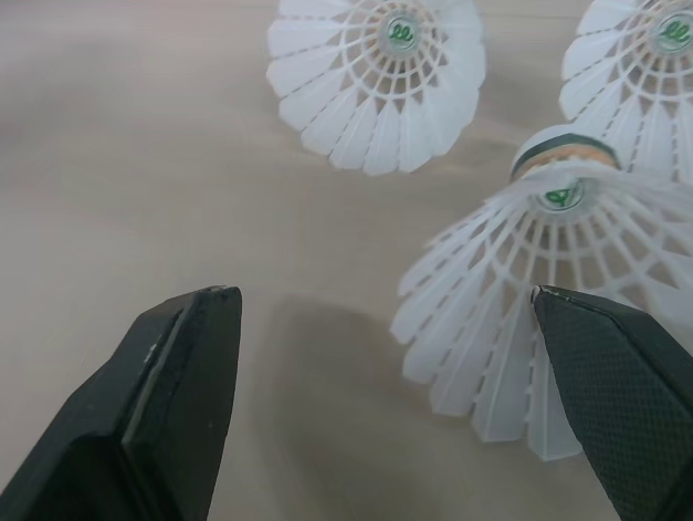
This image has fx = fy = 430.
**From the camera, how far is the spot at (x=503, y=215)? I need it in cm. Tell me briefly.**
The estimated depth of the spot at (x=503, y=215) from the camera is 11.4 cm.

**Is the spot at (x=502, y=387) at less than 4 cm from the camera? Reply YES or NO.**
NO

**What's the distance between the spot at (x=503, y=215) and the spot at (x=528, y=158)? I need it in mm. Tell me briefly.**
A string stretched from the spot at (x=503, y=215) to the spot at (x=528, y=158) would measure 18 mm.

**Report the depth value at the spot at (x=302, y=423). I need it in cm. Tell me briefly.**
Measured from the camera, the spot at (x=302, y=423) is 9.7 cm away.

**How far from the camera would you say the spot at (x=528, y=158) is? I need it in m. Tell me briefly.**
The spot at (x=528, y=158) has a depth from the camera of 0.118 m.

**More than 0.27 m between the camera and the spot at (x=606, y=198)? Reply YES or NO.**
NO

